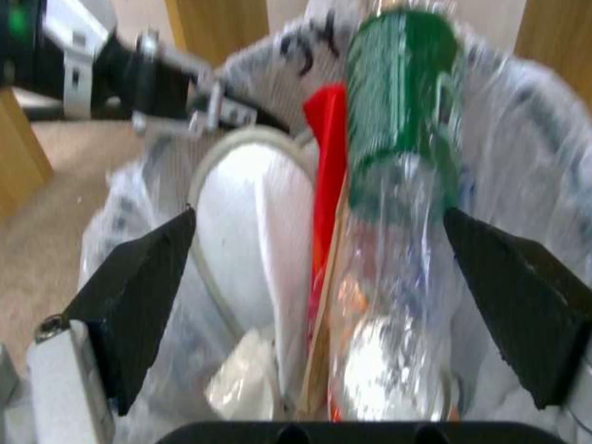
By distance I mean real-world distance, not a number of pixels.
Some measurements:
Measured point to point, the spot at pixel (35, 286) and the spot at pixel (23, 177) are 34 cm apart.
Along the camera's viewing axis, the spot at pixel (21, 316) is 59 cm out.
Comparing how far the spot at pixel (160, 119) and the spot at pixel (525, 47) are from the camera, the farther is the spot at pixel (525, 47).
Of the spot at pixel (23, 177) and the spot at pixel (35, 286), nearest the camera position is the spot at pixel (35, 286).
